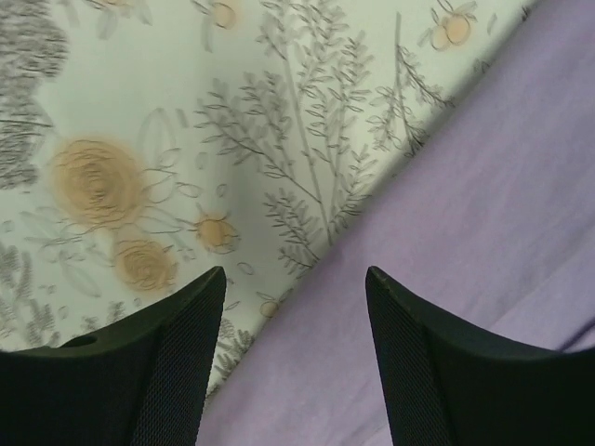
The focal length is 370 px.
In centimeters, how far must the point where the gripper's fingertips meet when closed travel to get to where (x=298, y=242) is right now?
2.6

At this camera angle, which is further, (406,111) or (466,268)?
(466,268)

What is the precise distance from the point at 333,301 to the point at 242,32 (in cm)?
12.6

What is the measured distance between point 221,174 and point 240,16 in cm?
6.2

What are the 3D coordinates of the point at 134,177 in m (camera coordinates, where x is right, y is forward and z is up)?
(-0.071, 0.158, 0.021)

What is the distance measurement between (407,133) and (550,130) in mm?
63

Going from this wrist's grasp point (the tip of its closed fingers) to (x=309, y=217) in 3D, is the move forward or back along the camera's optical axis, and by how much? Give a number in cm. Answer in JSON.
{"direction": "forward", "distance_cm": 1.9}

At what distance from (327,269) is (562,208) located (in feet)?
0.378

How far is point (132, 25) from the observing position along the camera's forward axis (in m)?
0.138

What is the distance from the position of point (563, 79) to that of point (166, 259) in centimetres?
19.0

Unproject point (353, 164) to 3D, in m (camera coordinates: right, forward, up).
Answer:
(0.024, 0.160, 0.027)

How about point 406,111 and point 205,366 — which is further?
point 406,111

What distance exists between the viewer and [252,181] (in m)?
0.161

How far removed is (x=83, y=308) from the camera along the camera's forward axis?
0.177m

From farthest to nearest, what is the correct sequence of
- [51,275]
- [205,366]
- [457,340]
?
[51,275], [205,366], [457,340]

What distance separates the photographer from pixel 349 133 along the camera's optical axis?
0.156m

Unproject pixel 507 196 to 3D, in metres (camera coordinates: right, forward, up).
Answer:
(0.097, 0.168, 0.014)

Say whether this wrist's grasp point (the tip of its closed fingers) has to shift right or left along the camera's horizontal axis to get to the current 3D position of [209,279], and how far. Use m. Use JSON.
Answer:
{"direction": "left", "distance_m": 0.029}

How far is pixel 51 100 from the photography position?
0.145m

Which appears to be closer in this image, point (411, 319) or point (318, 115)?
point (411, 319)

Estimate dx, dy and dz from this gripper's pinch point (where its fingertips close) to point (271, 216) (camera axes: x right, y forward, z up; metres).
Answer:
(-0.011, 0.018, 0.024)

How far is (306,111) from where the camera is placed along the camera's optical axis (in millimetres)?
152

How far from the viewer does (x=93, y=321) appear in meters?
0.181

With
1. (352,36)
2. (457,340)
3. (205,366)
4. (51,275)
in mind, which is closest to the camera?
(457,340)

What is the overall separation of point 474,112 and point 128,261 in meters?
0.168

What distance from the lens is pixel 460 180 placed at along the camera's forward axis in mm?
163

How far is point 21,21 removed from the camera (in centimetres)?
13.6
